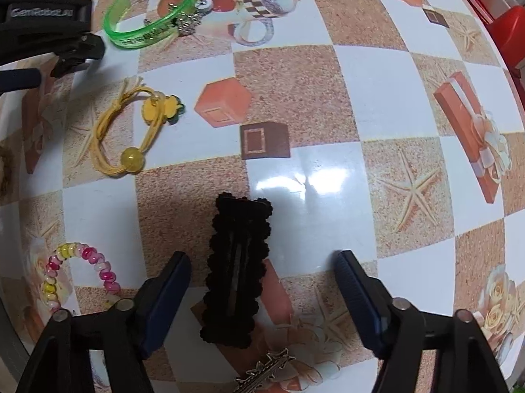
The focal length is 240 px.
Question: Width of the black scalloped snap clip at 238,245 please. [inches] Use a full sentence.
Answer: The black scalloped snap clip at 238,245 is approximately 1.1 in in width.

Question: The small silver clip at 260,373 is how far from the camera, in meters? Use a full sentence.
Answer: The small silver clip at 260,373 lies at roughly 0.111 m from the camera.

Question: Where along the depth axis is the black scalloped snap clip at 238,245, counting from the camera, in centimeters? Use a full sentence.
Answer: Relative to the camera, the black scalloped snap clip at 238,245 sits at a depth of 11.6 cm.

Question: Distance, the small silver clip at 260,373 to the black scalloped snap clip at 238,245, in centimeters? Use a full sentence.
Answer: The distance from the small silver clip at 260,373 to the black scalloped snap clip at 238,245 is 7.9 cm.

